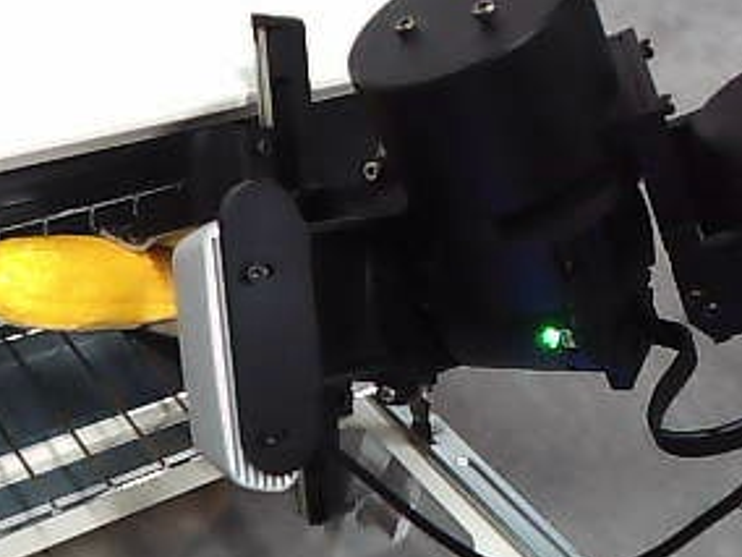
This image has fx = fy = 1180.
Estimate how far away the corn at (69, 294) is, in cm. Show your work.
Physical size ≈ 3.1 cm
Edge pixels: (69, 234), (69, 330)
Size in pixels = 330 - 234 = 96 px
Distance = focal length · physical size / size in pixels = 1180 · 3.1 / 96 = 38.1 cm
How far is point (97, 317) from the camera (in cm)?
38.3
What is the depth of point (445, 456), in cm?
58.3
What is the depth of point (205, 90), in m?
0.394
